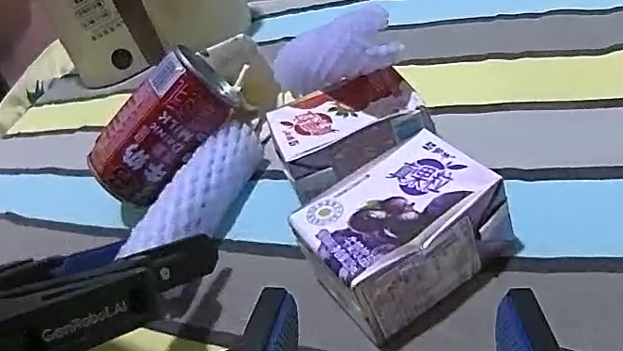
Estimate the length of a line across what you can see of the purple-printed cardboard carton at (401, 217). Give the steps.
Physical span ≈ 6.0 cm
Opposite edges: (366, 166), (453, 290)
Span in the image = √((453 − 366)² + (290 − 166)²) = 151 px
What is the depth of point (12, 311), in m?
0.141
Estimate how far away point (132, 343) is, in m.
0.242
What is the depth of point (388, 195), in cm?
22.0
